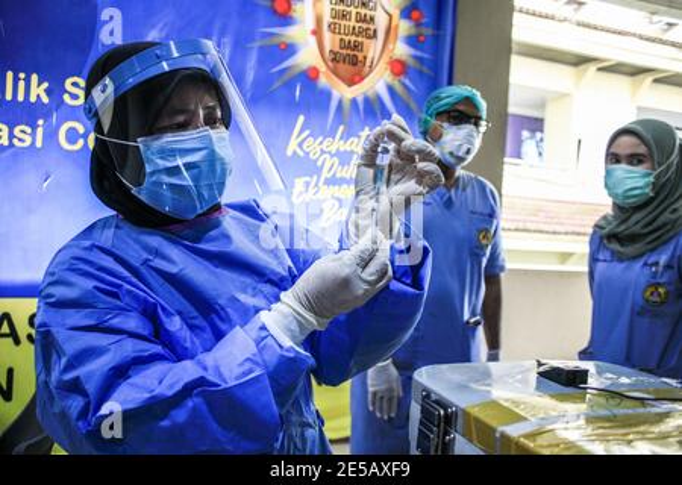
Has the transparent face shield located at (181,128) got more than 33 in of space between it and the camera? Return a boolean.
true

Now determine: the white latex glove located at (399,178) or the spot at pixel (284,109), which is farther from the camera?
the spot at pixel (284,109)

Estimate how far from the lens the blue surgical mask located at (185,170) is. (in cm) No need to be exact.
121 cm

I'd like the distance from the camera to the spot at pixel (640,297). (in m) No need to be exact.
1.75 m

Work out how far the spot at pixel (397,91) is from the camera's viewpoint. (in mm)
1725 mm

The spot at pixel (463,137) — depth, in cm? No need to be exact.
172 cm

